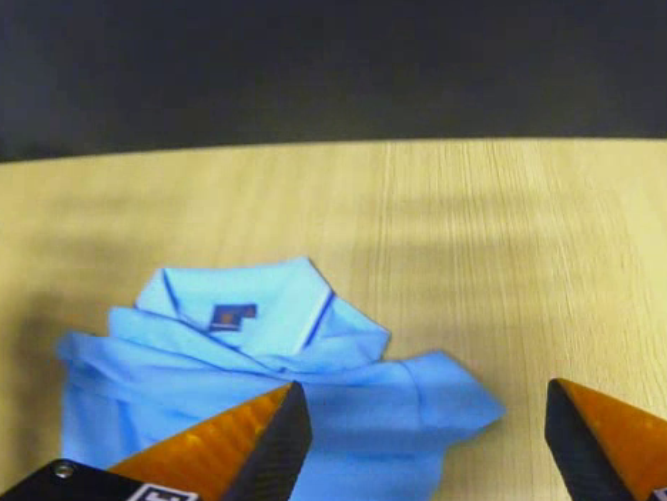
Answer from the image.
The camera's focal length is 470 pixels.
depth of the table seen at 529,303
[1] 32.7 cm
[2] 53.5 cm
1
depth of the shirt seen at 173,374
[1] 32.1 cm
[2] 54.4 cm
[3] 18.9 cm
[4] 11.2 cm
1
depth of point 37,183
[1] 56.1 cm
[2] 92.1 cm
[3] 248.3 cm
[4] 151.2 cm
1
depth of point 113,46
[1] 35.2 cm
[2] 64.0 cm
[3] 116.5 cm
1
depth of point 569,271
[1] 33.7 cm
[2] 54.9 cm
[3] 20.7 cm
1
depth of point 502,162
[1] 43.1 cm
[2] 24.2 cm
1
